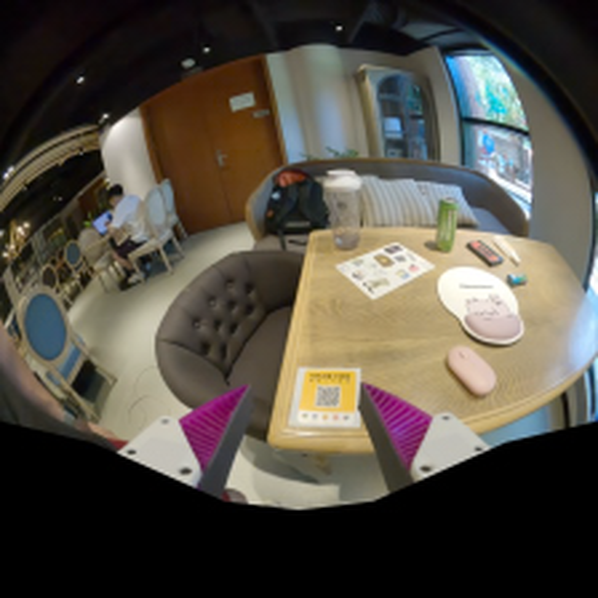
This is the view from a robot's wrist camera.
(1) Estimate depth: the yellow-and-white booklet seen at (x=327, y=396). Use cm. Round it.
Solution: 32 cm
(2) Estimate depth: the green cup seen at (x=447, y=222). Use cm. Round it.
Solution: 50 cm
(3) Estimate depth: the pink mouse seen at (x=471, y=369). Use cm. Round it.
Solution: 27 cm
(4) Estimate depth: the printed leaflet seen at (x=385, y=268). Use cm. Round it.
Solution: 53 cm
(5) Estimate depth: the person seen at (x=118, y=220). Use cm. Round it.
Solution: 171 cm
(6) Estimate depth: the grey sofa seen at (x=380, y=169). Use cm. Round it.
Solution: 136 cm
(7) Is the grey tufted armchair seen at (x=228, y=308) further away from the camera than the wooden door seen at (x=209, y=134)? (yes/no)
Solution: no
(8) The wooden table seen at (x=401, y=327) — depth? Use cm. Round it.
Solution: 39 cm
